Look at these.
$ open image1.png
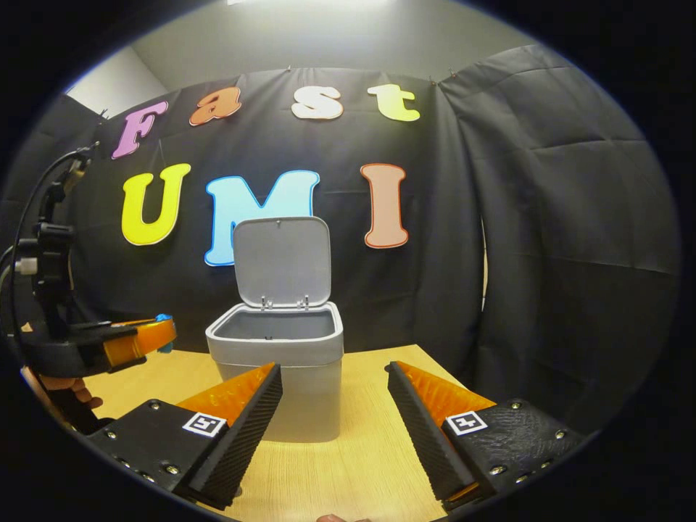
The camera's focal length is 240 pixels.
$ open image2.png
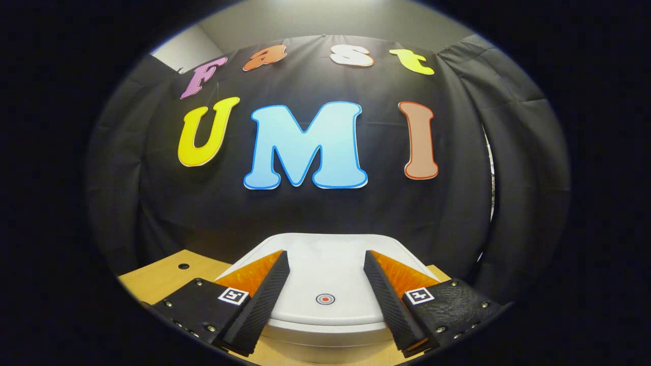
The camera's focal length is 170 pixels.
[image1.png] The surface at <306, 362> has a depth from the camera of 26.6 cm.
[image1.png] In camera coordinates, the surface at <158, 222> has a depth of 54.6 cm.
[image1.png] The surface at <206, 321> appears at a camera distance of 62.2 cm.
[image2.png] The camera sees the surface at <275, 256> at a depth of 13.6 cm.
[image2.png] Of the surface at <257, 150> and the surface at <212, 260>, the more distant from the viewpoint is the surface at <212, 260>.
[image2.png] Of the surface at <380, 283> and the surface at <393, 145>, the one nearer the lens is the surface at <380, 283>.
